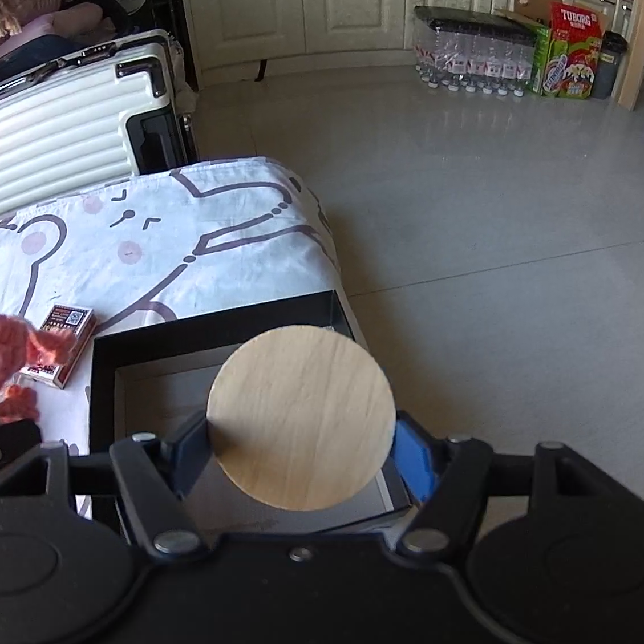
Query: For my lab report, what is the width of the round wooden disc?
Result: 58 millimetres
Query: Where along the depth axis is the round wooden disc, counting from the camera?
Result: 125 millimetres
